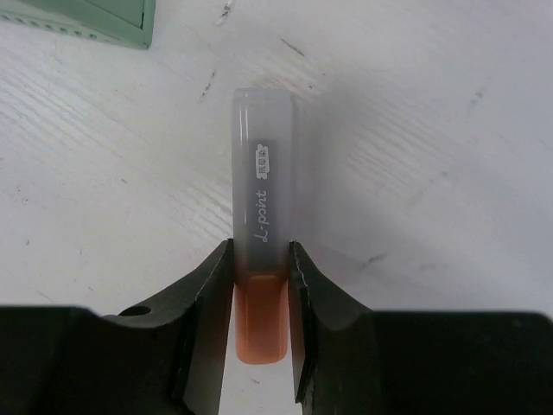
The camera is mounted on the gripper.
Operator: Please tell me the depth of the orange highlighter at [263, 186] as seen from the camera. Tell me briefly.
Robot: Estimated at 12.5 cm.
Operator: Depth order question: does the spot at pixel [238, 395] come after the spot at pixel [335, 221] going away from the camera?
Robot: Yes.
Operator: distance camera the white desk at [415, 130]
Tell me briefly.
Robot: Roughly 13.5 cm from the viewpoint.
